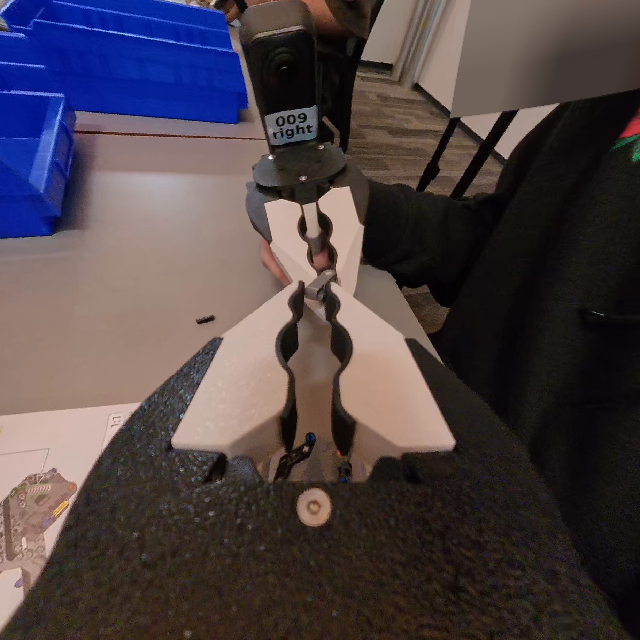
What margin of depth does pixel (336, 73) have over the grey table at (144, 269)?

57.1 centimetres

So how far away from us is pixel (491, 414) in this picture?

7.2 centimetres

From where the camera sits, does pixel (149, 425) lie nearer than pixel (555, 217)?

yes

Is pixel (409, 298) set back farther from the camera than pixel (101, 267)?

yes

Could you estimate how far pixel (163, 11) is from the camera?

48.1 centimetres

Give me the direct distance from pixel (101, 267) to the grey table at (144, 269).

3.9 centimetres

